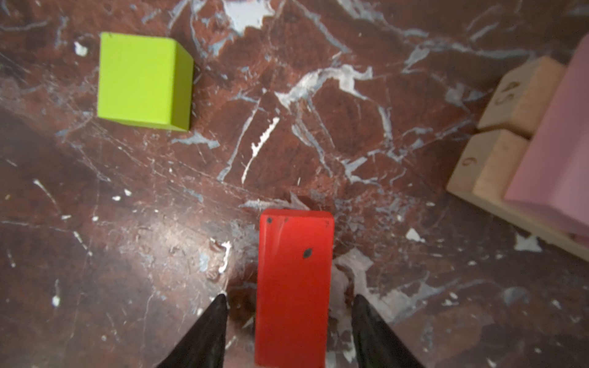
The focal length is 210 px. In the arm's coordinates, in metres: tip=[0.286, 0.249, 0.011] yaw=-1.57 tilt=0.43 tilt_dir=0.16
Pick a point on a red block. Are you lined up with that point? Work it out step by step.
Red block: at (295, 233)
Going straight down, the gripper lands at: (284, 304)
Gap right in the image ≈ 0.005 m
Gap up in the image ≈ 0.034 m
Image right, in the arm's axes = (cos(yaw), sin(yaw)) = (cos(-1.57), sin(-1.57)) = (0.001, -1.000)
Image up, in the arm's axes = (-sin(yaw), cos(yaw)) = (1.000, 0.001)
Move = gap right × image right + gap up × image up = 0.005 × (0.001, -1.000) + 0.034 × (1.000, 0.001) = (0.034, -0.005) m
Target = tip + move = (0.286, 0.249) + (0.034, -0.005) = (0.320, 0.244) m
Distance to move = √(0.034² + (-0.005)²) = 0.034 m
Lined up (within 0.02 m)? 0.034 ≥ 0.02, so no
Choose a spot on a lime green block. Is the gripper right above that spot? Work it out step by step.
Lime green block: at (146, 65)
Going straight down, the gripper lands at: (284, 304)
Gap right in the image ≈ -0.052 m
Gap up in the image ≈ 0.094 m
Image right, in the arm's axes = (cos(yaw), sin(yaw)) = (cos(-1.57), sin(-1.57)) = (0.001, -1.000)
Image up, in the arm's axes = (-sin(yaw), cos(yaw)) = (1.000, 0.001)
Move = gap right × image right + gap up × image up = -0.052 × (0.001, -1.000) + 0.094 × (1.000, 0.001) = (0.094, 0.052) m
Target = tip + move = (0.286, 0.249) + (0.094, 0.052) = (0.380, 0.301) m
Distance to move = √(0.094² + 0.052²) = 0.107 m
Lined up (within 0.02 m)? 0.107 ≥ 0.02, so no
